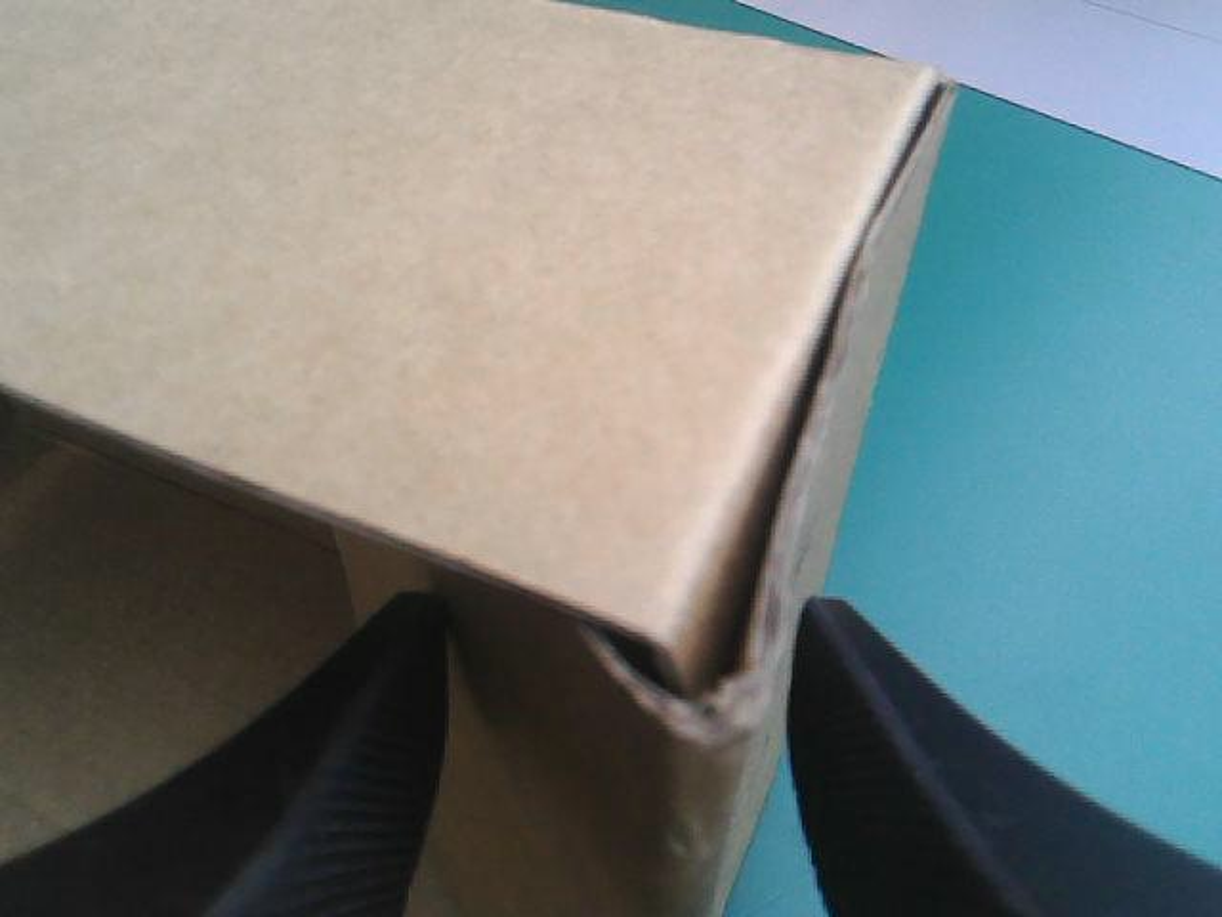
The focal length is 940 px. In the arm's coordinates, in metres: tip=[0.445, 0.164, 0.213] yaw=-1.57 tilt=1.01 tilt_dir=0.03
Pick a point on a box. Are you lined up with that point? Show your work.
Box: at (520, 405)
Spot straight below the gripper: (619, 662)
Gap right in the image ≈ -0.010 m
Gap up in the image ≈ 0.012 m
Image right, in the arm's axes = (cos(yaw), sin(yaw)) = (cos(-1.57), sin(-1.57)) = (0.001, -1.000)
Image up, in the arm's axes = (-sin(yaw), cos(yaw)) = (1.000, 0.001)
Move = gap right × image right + gap up × image up = -0.010 × (0.001, -1.000) + 0.012 × (1.000, 0.001) = (0.012, 0.010) m
Goal = tip + move = (0.445, 0.164) + (0.012, 0.010) = (0.457, 0.174) m
Distance to move = √(0.012² + 0.010²) = 0.016 m
Lined up (within 0.02 m)? 0.016 < 0.02, so yes
